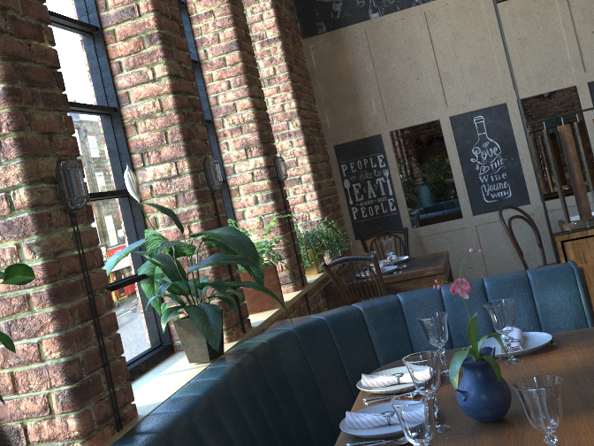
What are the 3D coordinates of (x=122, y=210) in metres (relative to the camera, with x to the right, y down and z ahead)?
(-0.70, -0.05, 3.05)

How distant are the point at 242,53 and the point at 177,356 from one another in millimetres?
1894

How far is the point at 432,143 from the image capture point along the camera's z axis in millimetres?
6053

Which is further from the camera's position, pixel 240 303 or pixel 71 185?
pixel 240 303

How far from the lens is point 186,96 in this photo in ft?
10.5

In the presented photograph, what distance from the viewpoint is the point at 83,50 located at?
3002 mm

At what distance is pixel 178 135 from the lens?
3077mm

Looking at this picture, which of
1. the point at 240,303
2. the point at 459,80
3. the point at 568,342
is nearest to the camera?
the point at 568,342

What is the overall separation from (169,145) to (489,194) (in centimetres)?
349

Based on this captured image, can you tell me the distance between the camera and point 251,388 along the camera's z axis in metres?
2.66

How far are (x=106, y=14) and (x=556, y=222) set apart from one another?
3961 millimetres

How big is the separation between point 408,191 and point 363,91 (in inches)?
33.5

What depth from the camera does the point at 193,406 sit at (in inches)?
87.5

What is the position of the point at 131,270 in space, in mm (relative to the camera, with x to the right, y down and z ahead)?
(-650, 187, 3023)

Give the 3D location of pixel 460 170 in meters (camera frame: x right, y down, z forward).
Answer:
(1.22, -0.40, 6.02)

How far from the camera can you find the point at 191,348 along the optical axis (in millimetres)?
2785

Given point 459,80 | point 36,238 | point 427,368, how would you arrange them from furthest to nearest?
point 459,80
point 427,368
point 36,238

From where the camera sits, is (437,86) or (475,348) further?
(437,86)

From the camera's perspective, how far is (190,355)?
280cm

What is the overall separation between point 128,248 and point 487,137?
389cm

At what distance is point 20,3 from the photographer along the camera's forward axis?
2031 mm

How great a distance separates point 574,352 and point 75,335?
5.05 ft

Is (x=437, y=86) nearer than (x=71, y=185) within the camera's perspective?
No
